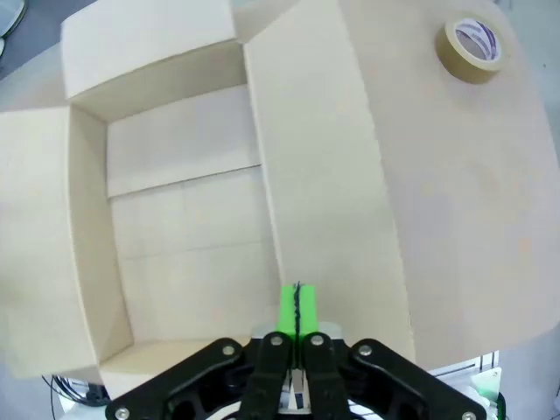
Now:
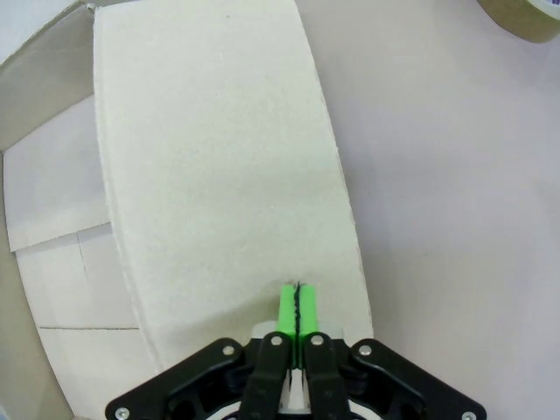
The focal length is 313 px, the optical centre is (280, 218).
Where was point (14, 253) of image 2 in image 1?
[110, 199]
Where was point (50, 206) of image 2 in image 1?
[157, 164]
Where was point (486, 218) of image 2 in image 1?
[439, 182]
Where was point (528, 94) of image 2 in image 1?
[467, 115]
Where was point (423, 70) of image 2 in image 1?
[404, 101]
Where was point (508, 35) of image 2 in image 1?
[458, 81]
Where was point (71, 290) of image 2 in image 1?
[167, 224]
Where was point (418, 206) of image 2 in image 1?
[400, 173]
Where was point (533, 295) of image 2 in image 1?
[475, 232]
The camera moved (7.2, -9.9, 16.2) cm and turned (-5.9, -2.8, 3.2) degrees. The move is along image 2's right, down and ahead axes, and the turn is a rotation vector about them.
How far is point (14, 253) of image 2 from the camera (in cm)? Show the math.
Same point in image 1: (110, 199)
Lens distortion: too large to triangulate
Depth ~ 26.9 cm
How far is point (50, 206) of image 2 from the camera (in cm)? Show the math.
Same point in image 1: (157, 164)
Lens distortion: too large to triangulate
Depth ~ 25.4 cm
